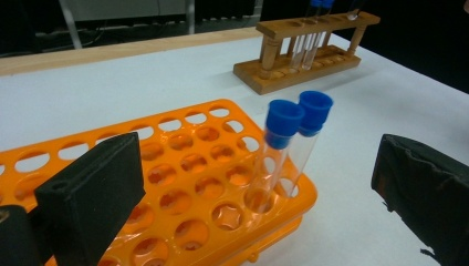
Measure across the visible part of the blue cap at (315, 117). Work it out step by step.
Actual size: about 2.1 cm
Endpoints: (315, 91), (315, 133)
Apparent size = 133 - 91 = 42 px
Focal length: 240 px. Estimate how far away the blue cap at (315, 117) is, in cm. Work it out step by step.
Depth = focal length * actual size / apparent size = 240 * 2.1 / 42 = 12.0 cm
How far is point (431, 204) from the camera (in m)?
0.063
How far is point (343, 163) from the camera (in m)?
0.252
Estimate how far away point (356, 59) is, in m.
0.432
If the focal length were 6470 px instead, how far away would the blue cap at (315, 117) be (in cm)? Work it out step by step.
Depth = focal length * actual size / apparent size = 6470 * 2.1 / 42 = 323.5 cm
